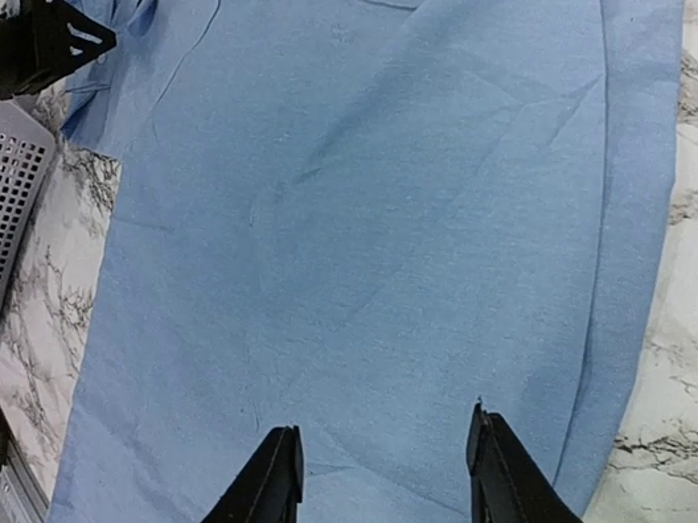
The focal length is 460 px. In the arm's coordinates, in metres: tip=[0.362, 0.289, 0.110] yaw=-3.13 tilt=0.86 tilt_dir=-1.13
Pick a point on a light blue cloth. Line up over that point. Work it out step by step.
Light blue cloth: at (389, 128)
Spot straight below the gripper: (473, 403)
Error right in the image: about -0.030 m
Error up in the image: about 0.127 m
Image right, in the arm's axes = (cos(yaw), sin(yaw)) = (cos(-3.13), sin(-3.13)) = (-1.000, -0.012)
Image up, in the arm's axes = (-sin(yaw), cos(yaw)) = (0.012, -1.000)
Move = error right * image right + error up * image up = -0.030 * (-1.000, -0.012) + 0.127 * (0.012, -1.000) = (0.032, -0.127) m
Target = tip + move = (0.362, 0.289) + (0.032, -0.127) = (0.394, 0.162) m
Length of the move = sqrt(0.032^2 + (-0.127)^2) = 0.131 m
Lined up to begin with (within 0.02 m)? 0.131 >= 0.02, so no
